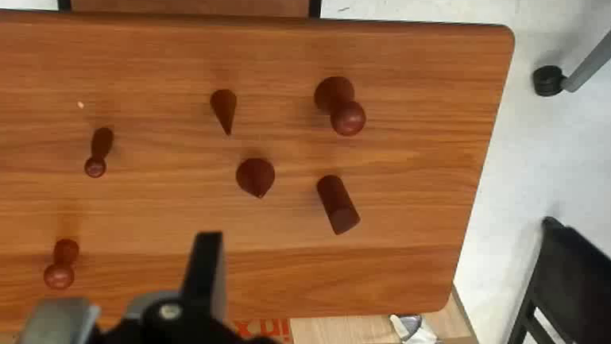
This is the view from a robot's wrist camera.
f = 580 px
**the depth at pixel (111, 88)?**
50.6 centimeters

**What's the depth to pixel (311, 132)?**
55.3 centimeters

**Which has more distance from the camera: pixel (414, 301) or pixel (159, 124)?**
pixel (414, 301)

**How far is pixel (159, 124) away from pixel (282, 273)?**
21.2 centimeters

